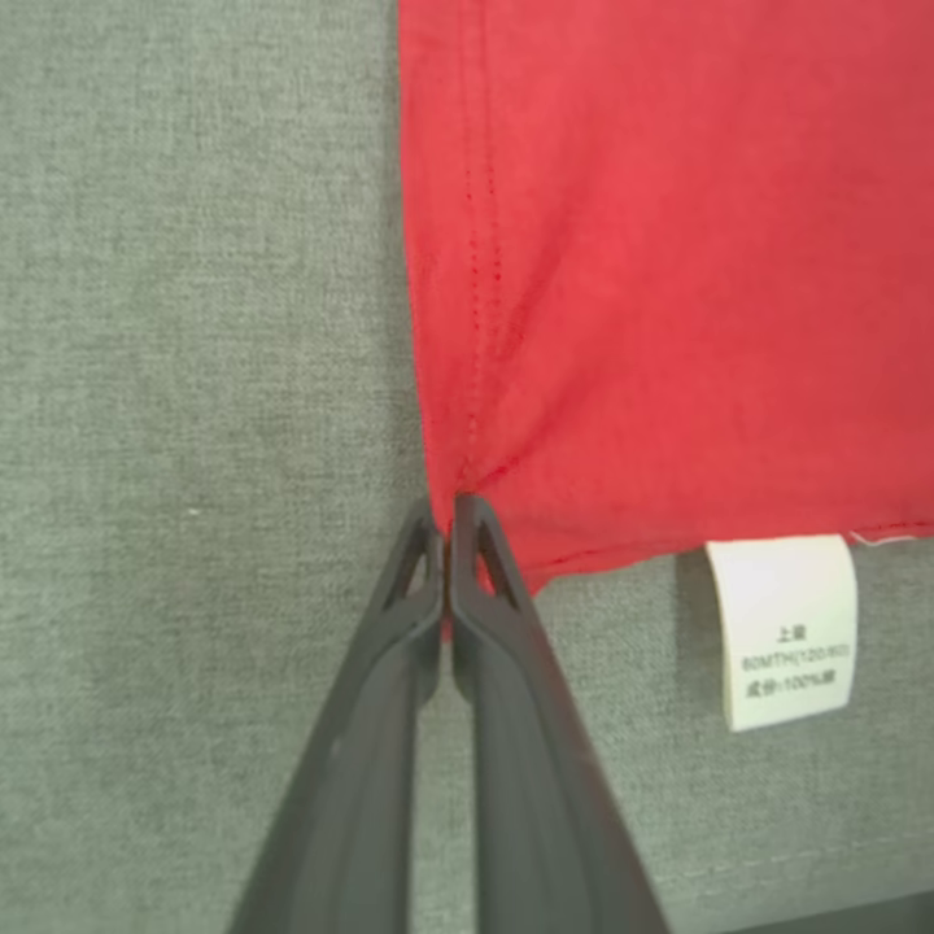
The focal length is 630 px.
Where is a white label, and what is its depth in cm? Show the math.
Location: (782, 629)
Opposite edges: (778, 540), (798, 719)
Size in the image = sqrt((798 - 778)^2 + (719 - 540)^2) = 180 px
True size: about 3.1 cm
Depth = focal length * true size / size in the image = 630 * 3.1 / 180 = 10.8 cm
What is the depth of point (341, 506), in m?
0.10
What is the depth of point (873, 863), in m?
0.12
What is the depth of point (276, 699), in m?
0.10
